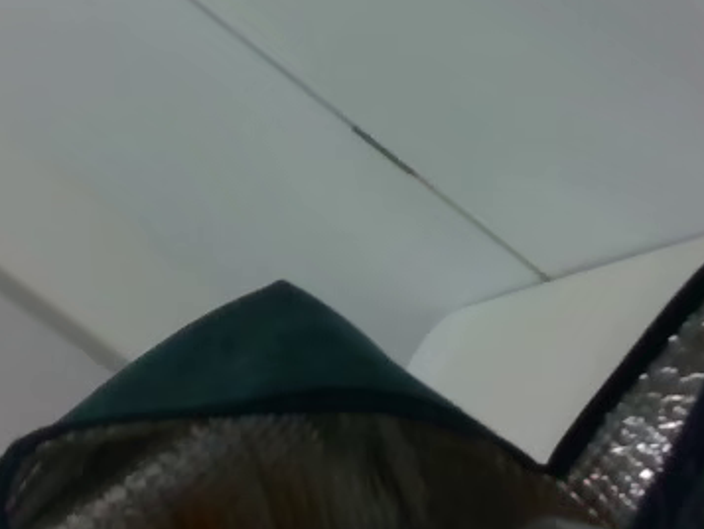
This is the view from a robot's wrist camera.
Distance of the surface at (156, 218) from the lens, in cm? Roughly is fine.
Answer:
89 cm.
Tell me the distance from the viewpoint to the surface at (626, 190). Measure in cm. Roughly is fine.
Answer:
58 cm.
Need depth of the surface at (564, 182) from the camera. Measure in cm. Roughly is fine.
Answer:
59 cm.
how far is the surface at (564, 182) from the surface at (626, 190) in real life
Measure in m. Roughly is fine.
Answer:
0.03 m.
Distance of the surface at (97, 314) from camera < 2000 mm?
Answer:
Yes.
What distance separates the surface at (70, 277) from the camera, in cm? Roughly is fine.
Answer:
111 cm.
